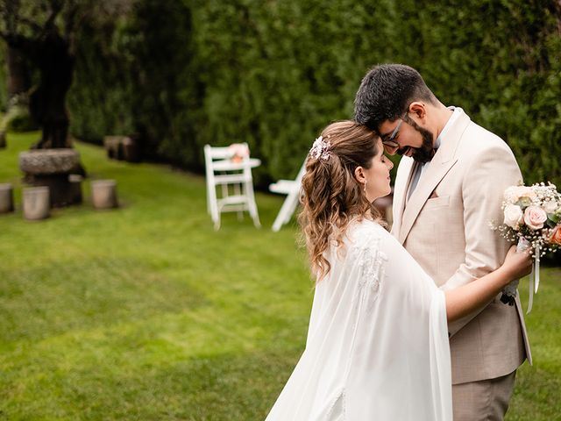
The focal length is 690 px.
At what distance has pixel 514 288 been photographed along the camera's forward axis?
239 cm

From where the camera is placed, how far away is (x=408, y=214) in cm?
261

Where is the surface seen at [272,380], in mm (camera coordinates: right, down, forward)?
(-59, 1201, 4867)

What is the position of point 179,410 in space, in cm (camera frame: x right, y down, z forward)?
(-66, 129, 445)

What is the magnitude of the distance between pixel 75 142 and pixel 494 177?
19.5 m

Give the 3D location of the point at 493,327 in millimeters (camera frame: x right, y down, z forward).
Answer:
(764, 419, 2459)

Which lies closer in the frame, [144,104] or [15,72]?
[144,104]

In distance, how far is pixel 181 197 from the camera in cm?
1262

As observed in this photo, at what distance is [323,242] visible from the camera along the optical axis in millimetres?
2432

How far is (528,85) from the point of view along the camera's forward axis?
6.84m

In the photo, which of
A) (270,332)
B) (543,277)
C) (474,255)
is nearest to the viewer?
(474,255)

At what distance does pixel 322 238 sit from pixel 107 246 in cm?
718

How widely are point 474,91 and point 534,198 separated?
555 cm

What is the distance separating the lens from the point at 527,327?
221 inches

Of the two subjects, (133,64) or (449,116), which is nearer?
(449,116)

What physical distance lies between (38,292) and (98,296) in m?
0.68

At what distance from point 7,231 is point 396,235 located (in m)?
8.72

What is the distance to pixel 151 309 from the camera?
650 centimetres

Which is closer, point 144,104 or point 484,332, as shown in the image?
point 484,332

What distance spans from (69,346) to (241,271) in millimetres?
2523

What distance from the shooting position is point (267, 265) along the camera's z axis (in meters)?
7.95

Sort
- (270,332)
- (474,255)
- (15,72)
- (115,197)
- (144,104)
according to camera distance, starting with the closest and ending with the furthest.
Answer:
1. (474,255)
2. (270,332)
3. (115,197)
4. (144,104)
5. (15,72)

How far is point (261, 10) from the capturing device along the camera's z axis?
1157 cm
